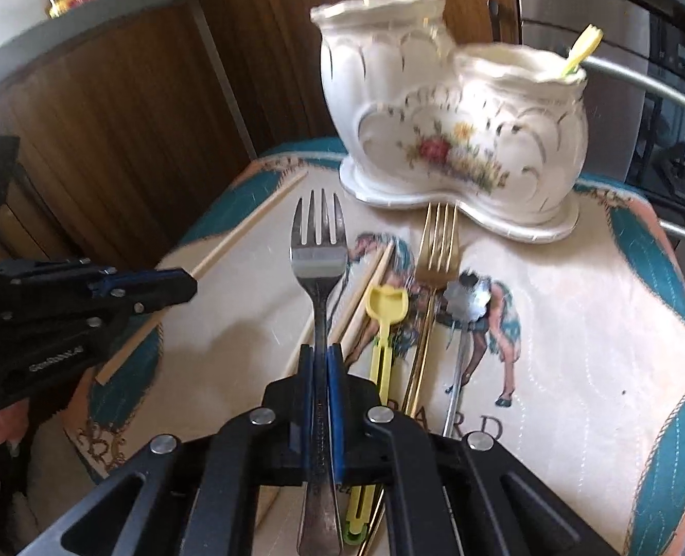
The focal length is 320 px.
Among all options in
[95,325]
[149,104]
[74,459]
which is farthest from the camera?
[149,104]

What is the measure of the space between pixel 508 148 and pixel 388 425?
0.14 meters

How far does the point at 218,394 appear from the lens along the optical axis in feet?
0.53

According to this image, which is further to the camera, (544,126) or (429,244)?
(429,244)

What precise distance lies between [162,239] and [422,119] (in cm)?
40.3

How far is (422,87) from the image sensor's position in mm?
144

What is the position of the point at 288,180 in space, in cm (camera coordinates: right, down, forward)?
(-4.9, -9.0, 27.9)

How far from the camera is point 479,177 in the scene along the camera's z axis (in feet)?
0.54

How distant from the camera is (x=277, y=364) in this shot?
16.9 cm

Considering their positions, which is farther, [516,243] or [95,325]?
[516,243]

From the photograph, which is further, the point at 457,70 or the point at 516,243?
the point at 516,243

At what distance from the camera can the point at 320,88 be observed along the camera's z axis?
16.76 inches

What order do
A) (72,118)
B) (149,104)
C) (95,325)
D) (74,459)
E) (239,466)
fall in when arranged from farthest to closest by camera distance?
(149,104) → (72,118) → (74,459) → (95,325) → (239,466)

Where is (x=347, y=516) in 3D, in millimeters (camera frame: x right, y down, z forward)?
(4, 102, 107)

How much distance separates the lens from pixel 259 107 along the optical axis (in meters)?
0.48

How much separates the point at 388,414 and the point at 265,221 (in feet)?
0.68

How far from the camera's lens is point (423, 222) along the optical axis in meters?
0.22

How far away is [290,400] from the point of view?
0.283ft

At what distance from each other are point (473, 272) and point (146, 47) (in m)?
0.49

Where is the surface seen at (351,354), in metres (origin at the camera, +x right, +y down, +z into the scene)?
(0.005, 0.041, 0.166)

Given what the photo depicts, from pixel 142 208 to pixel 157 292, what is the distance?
30.4cm

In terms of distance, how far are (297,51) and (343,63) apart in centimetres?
32.8

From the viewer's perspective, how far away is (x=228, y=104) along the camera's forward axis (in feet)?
1.57
